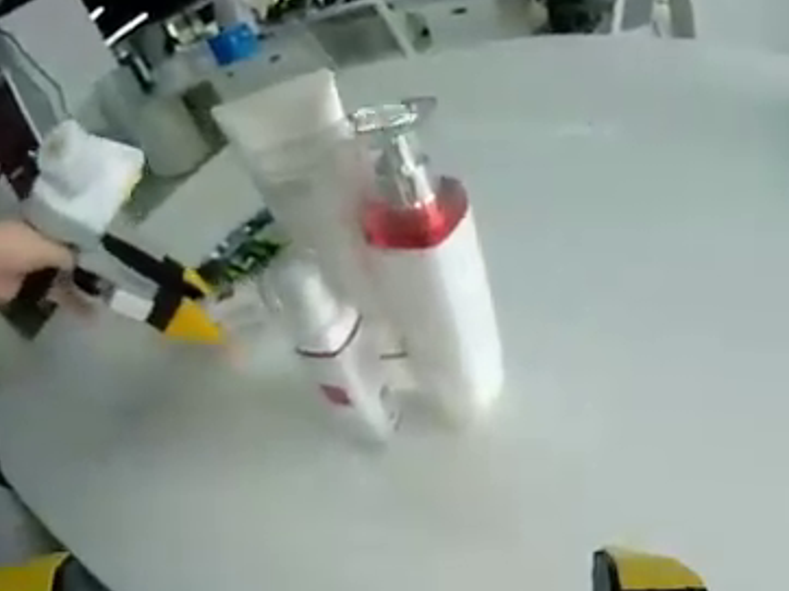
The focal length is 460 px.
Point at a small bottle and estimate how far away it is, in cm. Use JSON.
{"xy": [332, 341], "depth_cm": 20.0}
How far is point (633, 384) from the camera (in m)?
0.218
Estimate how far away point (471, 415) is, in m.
0.241
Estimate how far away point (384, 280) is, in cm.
19.3
